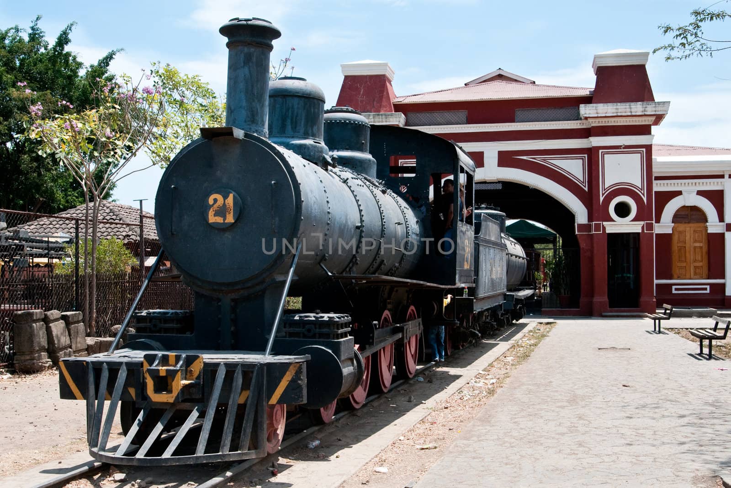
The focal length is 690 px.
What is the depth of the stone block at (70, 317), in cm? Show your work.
Edges: (62, 319), (83, 315)
Actual span ~ 32.5 cm
Apparent span = sqrt((83 - 62)**2 + (319 - 315)**2) = 21 px
Depth = focal length * actual span / apparent span = 690 * 32.5 / 21 = 1067.9 cm
